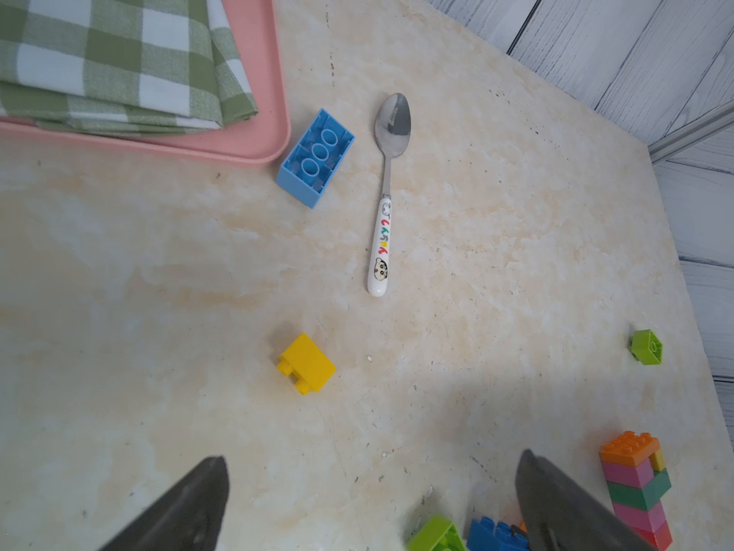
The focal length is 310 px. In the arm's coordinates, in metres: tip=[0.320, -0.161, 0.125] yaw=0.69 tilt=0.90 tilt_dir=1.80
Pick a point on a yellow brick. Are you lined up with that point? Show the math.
Yellow brick: pixel (307, 363)
Where the gripper would land, going straight down: (274, 432)
Offset right in the picture ≈ 0.013 m
Offset up in the picture ≈ 0.038 m
Picture right, in the arm's axes = (cos(yaw), sin(yaw)) = (cos(0.69), sin(0.69)) = (0.771, 0.637)
Picture up, in the arm's axes = (-sin(yaw), cos(yaw)) = (-0.637, 0.771)
Move = offset right · picture right + offset up · picture up = 0.013 · (0.771, 0.637) + 0.038 · (-0.637, 0.771) = (-0.014, 0.038) m
New position = tip + move = (0.320, -0.161) + (-0.014, 0.038) = (0.306, -0.123) m
Length of the move = √((-0.014)² + 0.038²) = 0.040 m
Lined up (within 0.02 m)? 0.040 ≥ 0.02, so no
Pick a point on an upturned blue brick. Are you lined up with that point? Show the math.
Upturned blue brick: pixel (316, 158)
Where the gripper would land, going straight down: (274, 432)
Offset right in the picture ≈ 0.008 m
Offset up in the picture ≈ 0.172 m
Picture right, in the arm's axes = (cos(yaw), sin(yaw)) = (cos(0.69), sin(0.69)) = (0.771, 0.637)
Picture up, in the arm's axes = (-sin(yaw), cos(yaw)) = (-0.637, 0.771)
Move = offset right · picture right + offset up · picture up = 0.008 · (0.771, 0.637) + 0.172 · (-0.637, 0.771) = (-0.103, 0.138) m
New position = tip + move = (0.320, -0.161) + (-0.103, 0.138) = (0.217, -0.023) m
Length of the move = √((-0.103)² + 0.138²) = 0.172 m
Lined up (within 0.02 m)? 0.172 ≥ 0.02, so no
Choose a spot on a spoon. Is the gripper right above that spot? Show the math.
Spoon: pixel (385, 200)
Where the gripper would land, going straight down: (274, 432)
Offset right in the picture ≈ 0.077 m
Offset up in the picture ≈ 0.169 m
Picture right, in the arm's axes = (cos(yaw), sin(yaw)) = (cos(0.69), sin(0.69)) = (0.771, 0.637)
Picture up, in the arm's axes = (-sin(yaw), cos(yaw)) = (-0.637, 0.771)
Move = offset right · picture right + offset up · picture up = 0.077 · (0.771, 0.637) + 0.169 · (-0.637, 0.771) = (-0.048, 0.179) m
New position = tip + move = (0.320, -0.161) + (-0.048, 0.179) = (0.272, 0.018) m
Length of the move = √((-0.048)² + 0.179²) = 0.185 m
Lined up (within 0.02 m)? 0.185 ≥ 0.02, so no
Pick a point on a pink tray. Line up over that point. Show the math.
Pink tray: pixel (210, 148)
Where the gripper would land, going straight down: (274, 432)
Offset right in the picture ≈ -0.059 m
Offset up in the picture ≈ 0.168 m
Picture right, in the arm's axes = (cos(yaw), sin(yaw)) = (cos(0.69), sin(0.69)) = (0.771, 0.637)
Picture up, in the arm's axes = (-sin(yaw), cos(yaw)) = (-0.637, 0.771)
Move = offset right · picture right + offset up · picture up = -0.059 · (0.771, 0.637) + 0.168 · (-0.637, 0.771) = (-0.153, 0.092) m
New position = tip + move = (0.320, -0.161) + (-0.153, 0.092) = (0.167, -0.069) m
Length of the move = √((-0.153)² + 0.092²) = 0.179 m
Lined up already (within 0.02 m)? 0.179 ≥ 0.02, so no
